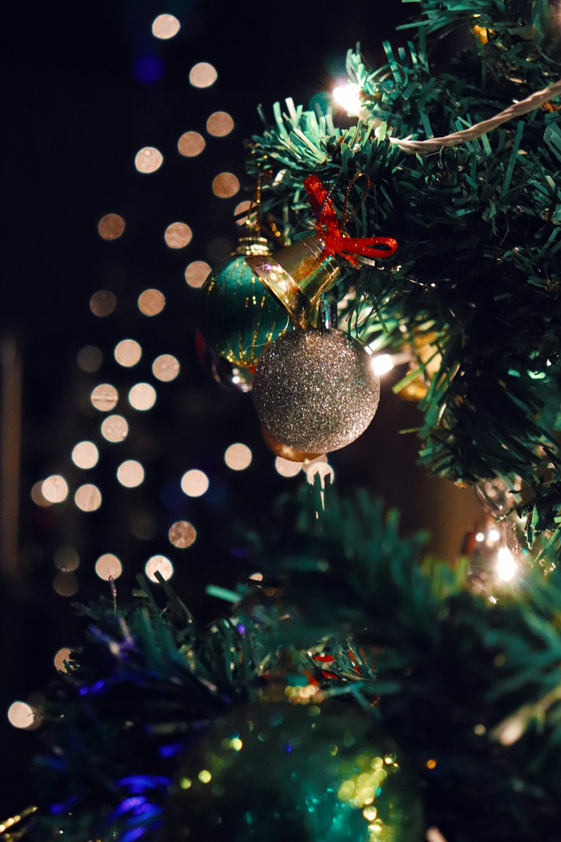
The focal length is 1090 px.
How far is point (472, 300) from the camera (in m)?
0.450
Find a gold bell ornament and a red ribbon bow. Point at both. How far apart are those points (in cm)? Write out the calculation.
Gold bell ornament: at (315, 257), depth ≈ 43.6 cm
Red ribbon bow: at (337, 228), depth ≈ 43.3 cm
Difference in the image plane ≈ 1.4 cm
Depth difference = 43.6 - 43.3 = 0.3 cm
Total distance = sqrt(difference in the image plane^2 + depth difference^2) = sqrt(1.4^2 + 0.3^2) = 1.4 cm
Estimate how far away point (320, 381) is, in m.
0.424
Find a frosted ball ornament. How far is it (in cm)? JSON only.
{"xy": [315, 387], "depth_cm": 42.4}
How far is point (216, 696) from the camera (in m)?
0.338
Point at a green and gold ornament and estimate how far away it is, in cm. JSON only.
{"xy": [240, 307], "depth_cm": 48.0}
